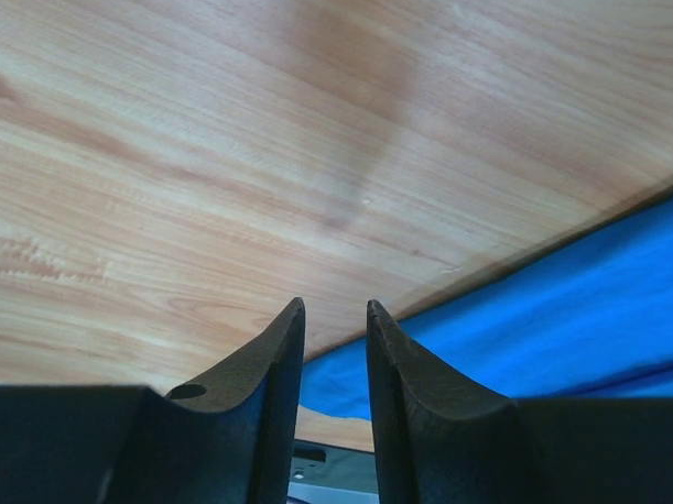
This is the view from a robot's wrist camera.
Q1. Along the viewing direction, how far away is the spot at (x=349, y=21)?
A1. 10.7 centimeters

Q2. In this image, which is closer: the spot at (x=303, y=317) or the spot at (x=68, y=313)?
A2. The spot at (x=303, y=317)

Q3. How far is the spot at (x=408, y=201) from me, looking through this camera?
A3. 15.3 centimeters

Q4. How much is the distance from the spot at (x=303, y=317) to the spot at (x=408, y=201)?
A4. 5.6 centimeters

